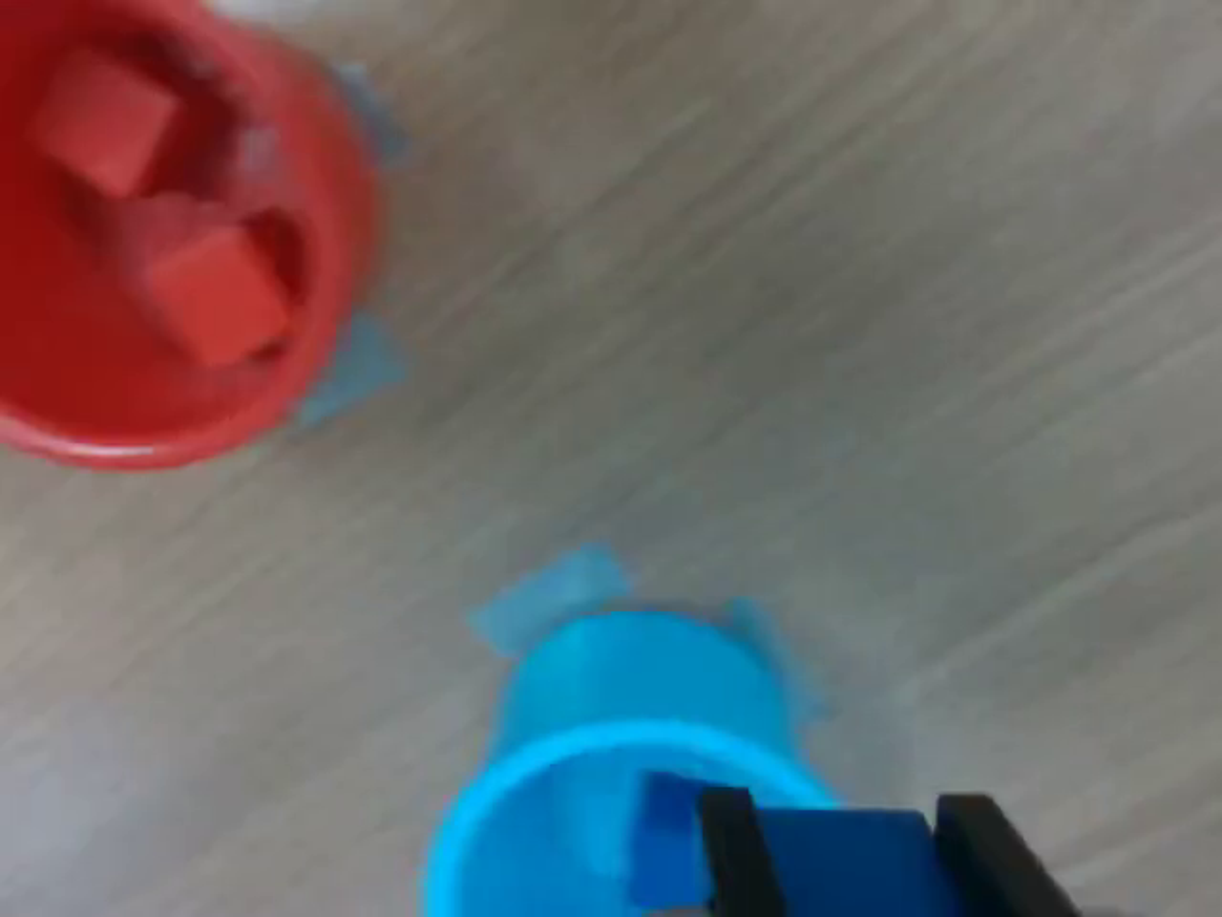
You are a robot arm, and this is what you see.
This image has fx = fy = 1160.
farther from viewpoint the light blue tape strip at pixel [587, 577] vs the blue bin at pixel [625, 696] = light blue tape strip
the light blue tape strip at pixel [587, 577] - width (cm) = 1.5
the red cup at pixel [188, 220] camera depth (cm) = 28.5
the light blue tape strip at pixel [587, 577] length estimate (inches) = 1.7
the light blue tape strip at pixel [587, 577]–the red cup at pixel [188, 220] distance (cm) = 13.5
